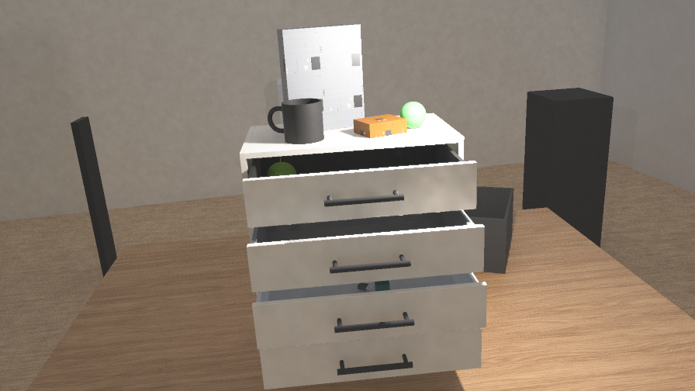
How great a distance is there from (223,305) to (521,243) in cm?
97.7

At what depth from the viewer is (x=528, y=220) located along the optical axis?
2068mm

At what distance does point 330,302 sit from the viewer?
98.2 cm

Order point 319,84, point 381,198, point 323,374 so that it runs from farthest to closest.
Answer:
point 319,84 → point 323,374 → point 381,198

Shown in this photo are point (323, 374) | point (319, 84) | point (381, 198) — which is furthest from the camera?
point (319, 84)

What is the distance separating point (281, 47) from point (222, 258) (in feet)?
3.012

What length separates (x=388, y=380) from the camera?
1.240m

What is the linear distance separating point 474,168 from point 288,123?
0.382 metres

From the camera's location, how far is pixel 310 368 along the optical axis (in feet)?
3.436

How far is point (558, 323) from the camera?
141.3 cm

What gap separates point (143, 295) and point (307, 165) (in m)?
0.762

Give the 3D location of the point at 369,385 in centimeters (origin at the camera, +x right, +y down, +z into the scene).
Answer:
(4.8, 40.9, 122.8)

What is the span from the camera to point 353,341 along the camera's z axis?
1037 mm

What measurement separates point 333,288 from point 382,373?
210 mm

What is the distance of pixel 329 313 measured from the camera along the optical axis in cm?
98.8

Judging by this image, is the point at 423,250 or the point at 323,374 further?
the point at 323,374

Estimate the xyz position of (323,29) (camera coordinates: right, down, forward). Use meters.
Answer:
(-0.051, -0.350, 1.198)

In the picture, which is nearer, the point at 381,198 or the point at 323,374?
the point at 381,198

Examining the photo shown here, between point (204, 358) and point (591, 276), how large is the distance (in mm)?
1090

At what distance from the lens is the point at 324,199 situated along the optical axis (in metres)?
0.995

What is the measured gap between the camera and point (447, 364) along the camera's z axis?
1.069 metres

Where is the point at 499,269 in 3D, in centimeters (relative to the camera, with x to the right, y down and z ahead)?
(45.0, 21.9, 168.3)
